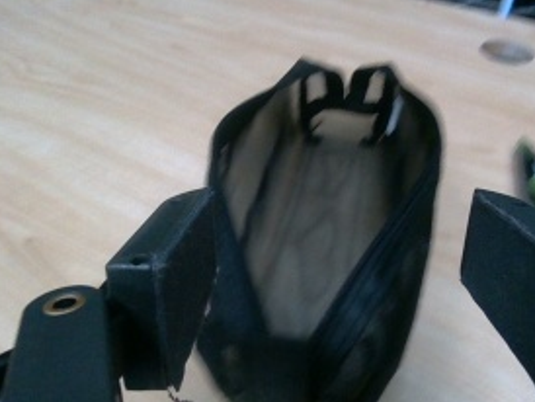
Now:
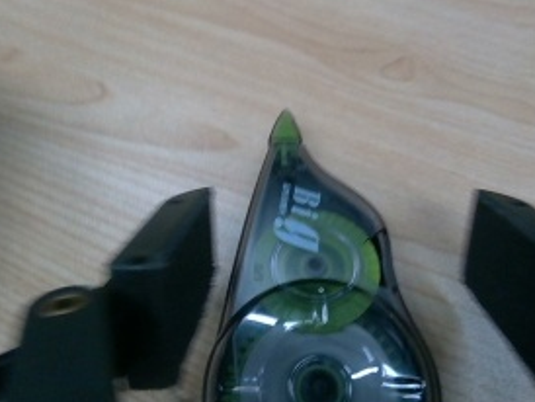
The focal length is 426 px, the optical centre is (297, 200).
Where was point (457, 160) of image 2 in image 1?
out of view
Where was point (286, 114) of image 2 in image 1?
[521, 138]
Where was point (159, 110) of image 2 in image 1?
[452, 136]
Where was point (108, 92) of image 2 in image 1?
hidden
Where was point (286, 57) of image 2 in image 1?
[503, 119]
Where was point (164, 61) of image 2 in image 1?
[445, 117]
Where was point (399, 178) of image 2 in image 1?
out of view
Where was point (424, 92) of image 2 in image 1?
out of view
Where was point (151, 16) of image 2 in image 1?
[429, 98]
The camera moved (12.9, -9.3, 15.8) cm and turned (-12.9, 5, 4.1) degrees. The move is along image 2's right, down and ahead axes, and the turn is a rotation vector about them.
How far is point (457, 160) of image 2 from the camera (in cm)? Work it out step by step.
Same point in image 1: out of view, so can't triangulate
Estimated depth ≈ 13.7 cm
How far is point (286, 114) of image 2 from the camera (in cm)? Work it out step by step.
Same point in image 1: (521, 138)
Lens distortion: small
Corrected for the turn = (521, 138) rotated by (12.9, -5, -4.1) degrees = (479, 24)
Shift in x = 479 - 286 = 193 px
Pixels from centre = 479 - 297 = 182 px
Depth = (focal length × move right - pixels from centre × move ahead) / shift = (426 × 12.9 - 182 × 15.8) / 193 = (5495.4 - 2875.6) / 193 = 2619.8 / 193 = 13.6 cm
